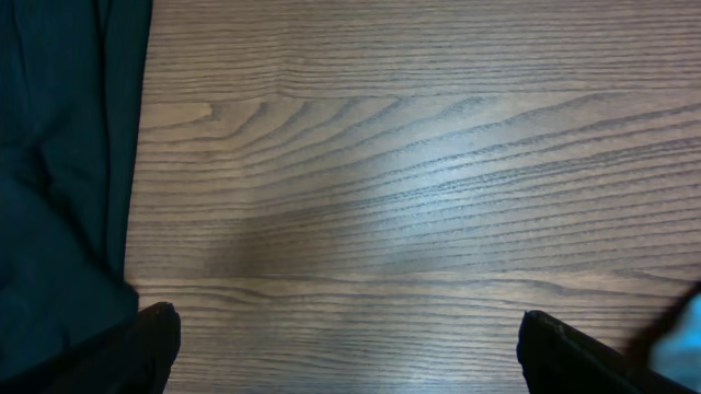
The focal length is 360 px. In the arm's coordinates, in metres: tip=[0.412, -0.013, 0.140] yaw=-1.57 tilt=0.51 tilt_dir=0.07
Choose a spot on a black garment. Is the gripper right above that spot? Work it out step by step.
Black garment: pixel (71, 39)
Spot straight below the gripper: (358, 260)
Gap right in the picture ≈ -0.195 m
Gap up in the picture ≈ 0.148 m
Picture right, in the arm's axes = (cos(yaw), sin(yaw)) = (cos(-1.57), sin(-1.57)) = (0.001, -1.000)
Picture up, in the arm's axes = (-sin(yaw), cos(yaw)) = (1.000, 0.001)
Move = gap right × picture right + gap up × picture up = -0.195 × (0.001, -1.000) + 0.148 × (1.000, 0.001) = (0.148, 0.195) m
New position = tip + move = (0.412, -0.013) + (0.148, 0.195) = (0.560, 0.182) m
Distance to move = √(0.148² + 0.195²) = 0.245 m
Lined up (within 0.02 m)? 0.245 ≥ 0.02, so no
